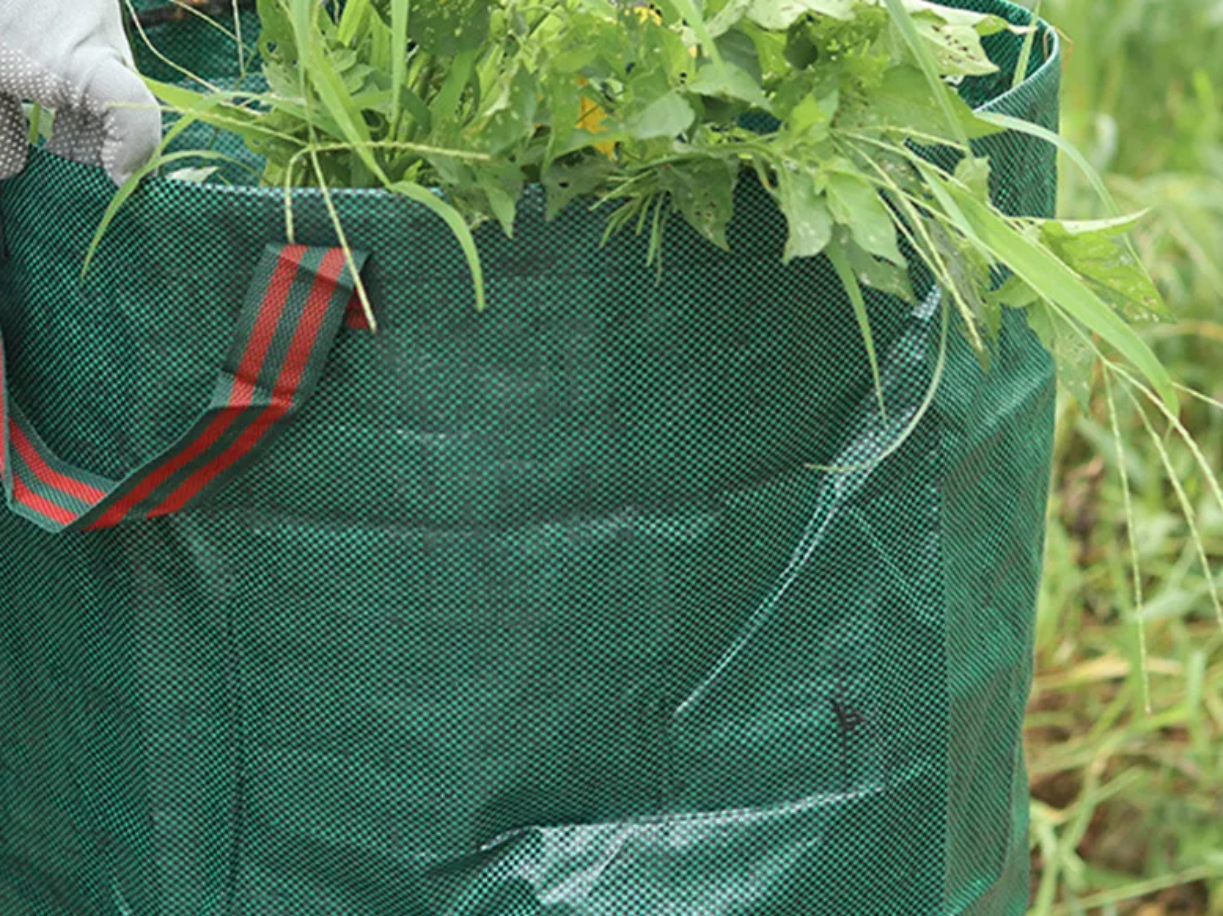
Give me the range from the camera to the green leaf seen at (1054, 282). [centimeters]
128.6 cm
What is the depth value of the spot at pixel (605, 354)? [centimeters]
128.6 cm
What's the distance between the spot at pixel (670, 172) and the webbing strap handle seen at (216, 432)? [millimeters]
210 mm
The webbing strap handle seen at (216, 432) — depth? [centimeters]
129.4 cm
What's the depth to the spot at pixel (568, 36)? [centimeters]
130.2 cm
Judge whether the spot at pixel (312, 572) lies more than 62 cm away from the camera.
yes
